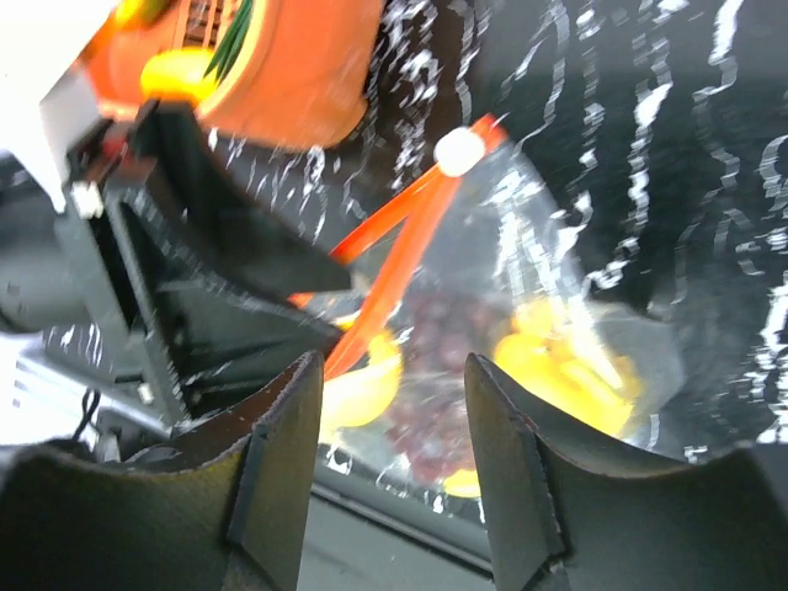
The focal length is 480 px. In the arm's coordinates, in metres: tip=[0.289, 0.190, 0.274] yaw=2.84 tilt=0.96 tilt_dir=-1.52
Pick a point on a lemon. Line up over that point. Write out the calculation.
Lemon: at (174, 74)
Where the gripper would land: (542, 325)
Error right in the picture: about -0.308 m
Error up in the picture: about 0.230 m
Picture right, in the arm's axes = (cos(yaw), sin(yaw)) = (cos(2.84), sin(2.84)) = (-0.955, 0.297)
Picture up, in the arm's axes = (-sin(yaw), cos(yaw)) = (-0.297, -0.955)
Move = error right * picture right + error up * picture up = -0.308 * (-0.955, 0.297) + 0.230 * (-0.297, -0.955) = (0.226, -0.311) m
Target = tip + move = (0.289, 0.190) + (0.226, -0.311) = (0.515, -0.121) m
Length of the move = sqrt(0.226^2 + (-0.311)^2) = 0.384 m
Lined up before moving (within 0.02 m)? 0.384 >= 0.02, so no
